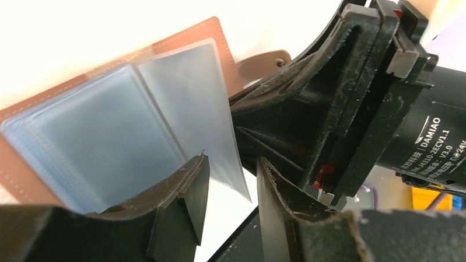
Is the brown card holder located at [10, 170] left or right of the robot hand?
left
